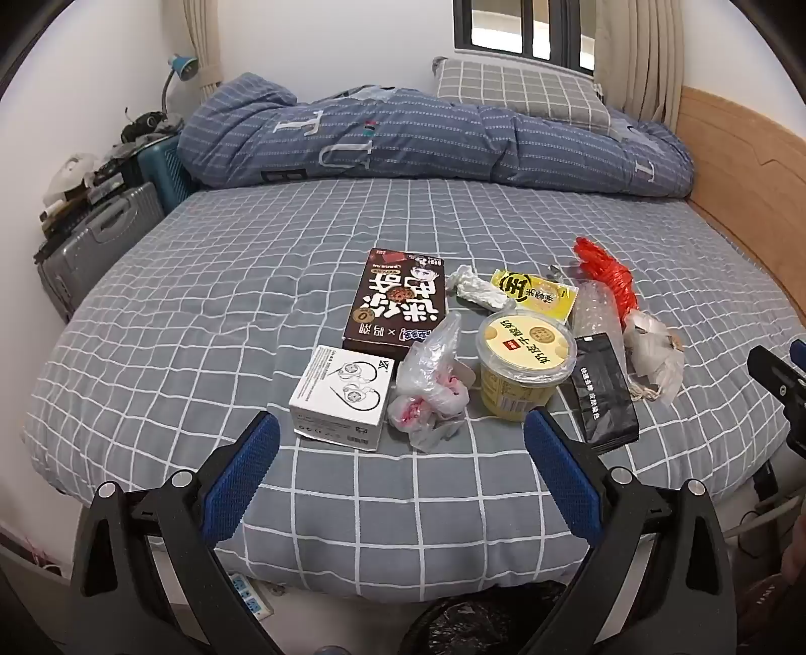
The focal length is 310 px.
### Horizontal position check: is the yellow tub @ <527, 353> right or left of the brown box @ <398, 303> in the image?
right

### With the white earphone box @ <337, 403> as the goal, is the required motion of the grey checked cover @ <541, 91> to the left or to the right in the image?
left

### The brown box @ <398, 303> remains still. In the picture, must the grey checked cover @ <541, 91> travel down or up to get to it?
down

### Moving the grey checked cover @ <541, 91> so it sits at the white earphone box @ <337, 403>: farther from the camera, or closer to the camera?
closer

